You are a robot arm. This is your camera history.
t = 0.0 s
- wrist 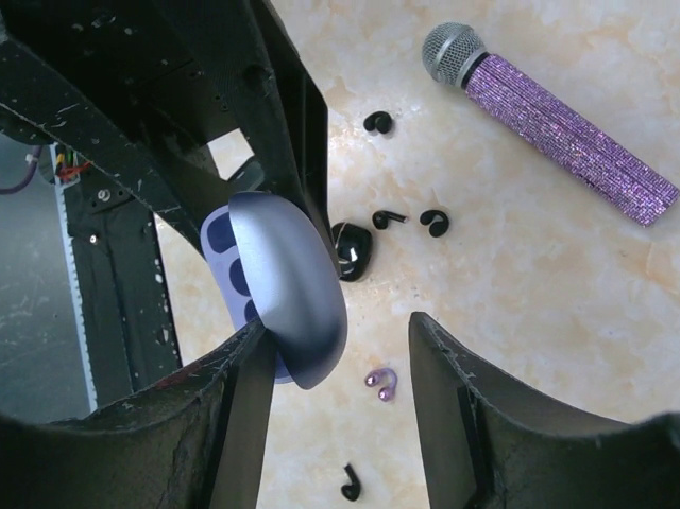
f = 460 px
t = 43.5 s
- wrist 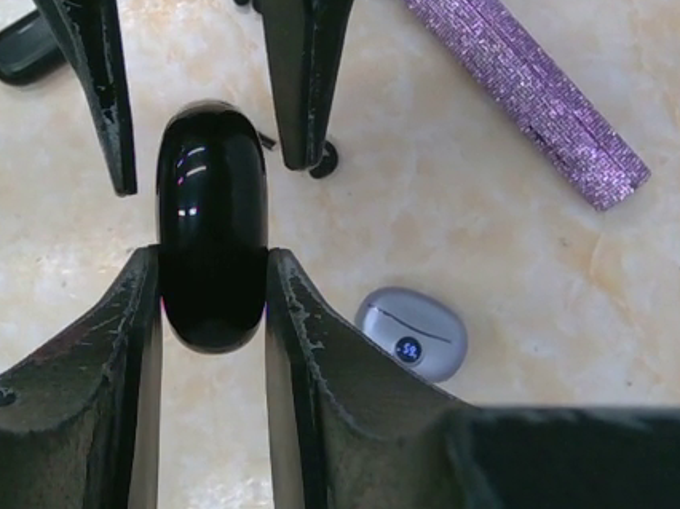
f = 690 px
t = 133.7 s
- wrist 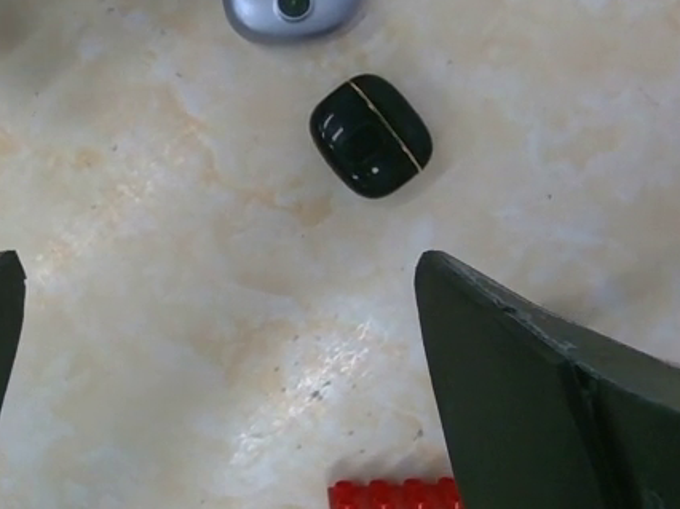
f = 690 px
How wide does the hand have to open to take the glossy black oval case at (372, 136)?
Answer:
4.5cm.
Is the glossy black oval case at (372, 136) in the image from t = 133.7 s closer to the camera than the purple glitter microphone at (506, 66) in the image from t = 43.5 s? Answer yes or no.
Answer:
Yes.
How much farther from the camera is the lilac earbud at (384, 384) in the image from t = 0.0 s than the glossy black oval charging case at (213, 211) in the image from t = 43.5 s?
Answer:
29.0cm.
